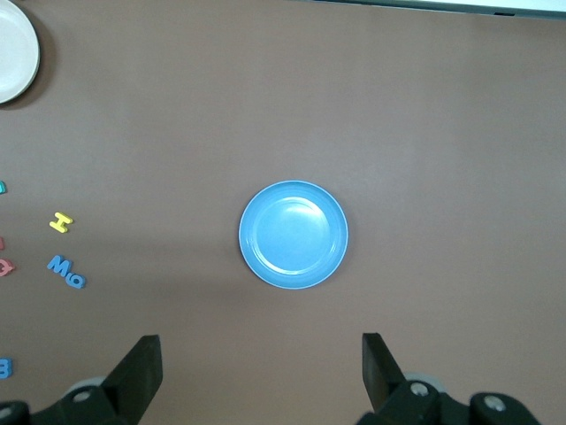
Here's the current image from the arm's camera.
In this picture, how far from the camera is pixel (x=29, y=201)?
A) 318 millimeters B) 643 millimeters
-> B
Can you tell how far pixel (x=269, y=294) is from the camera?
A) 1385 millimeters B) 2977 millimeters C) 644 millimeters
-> C
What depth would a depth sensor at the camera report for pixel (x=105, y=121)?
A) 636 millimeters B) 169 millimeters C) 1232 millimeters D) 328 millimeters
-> A
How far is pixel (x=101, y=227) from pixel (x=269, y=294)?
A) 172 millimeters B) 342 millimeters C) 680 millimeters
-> B
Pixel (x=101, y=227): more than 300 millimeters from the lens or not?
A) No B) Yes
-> B
